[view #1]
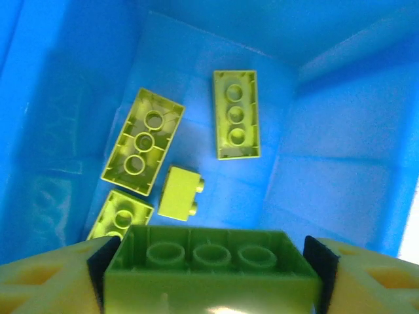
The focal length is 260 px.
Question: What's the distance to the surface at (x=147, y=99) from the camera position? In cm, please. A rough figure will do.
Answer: It's 17cm away.

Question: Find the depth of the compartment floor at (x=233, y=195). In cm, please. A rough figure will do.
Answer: Roughly 20cm from the viewpoint.

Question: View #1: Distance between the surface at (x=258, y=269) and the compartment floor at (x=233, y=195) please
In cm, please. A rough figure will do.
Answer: Close to 13cm.

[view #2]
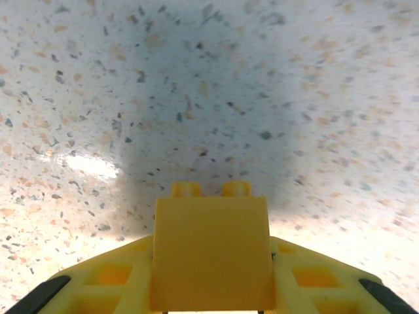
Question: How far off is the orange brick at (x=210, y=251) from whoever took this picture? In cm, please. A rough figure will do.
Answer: Estimated at 7cm.

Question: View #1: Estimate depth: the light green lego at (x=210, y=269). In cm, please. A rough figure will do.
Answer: 7cm or so.

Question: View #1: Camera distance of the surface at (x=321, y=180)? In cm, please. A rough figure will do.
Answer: Somewhere near 14cm.

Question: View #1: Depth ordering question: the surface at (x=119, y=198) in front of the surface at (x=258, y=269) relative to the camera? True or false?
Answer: False

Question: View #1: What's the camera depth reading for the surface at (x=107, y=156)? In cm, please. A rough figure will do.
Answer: Looks like 18cm.

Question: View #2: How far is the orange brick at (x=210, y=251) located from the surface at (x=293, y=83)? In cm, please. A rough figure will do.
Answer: 6cm

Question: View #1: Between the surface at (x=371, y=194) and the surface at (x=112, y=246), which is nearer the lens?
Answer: The surface at (x=112, y=246) is closer to the camera.

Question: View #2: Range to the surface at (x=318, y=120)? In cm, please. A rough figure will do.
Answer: Roughly 9cm.

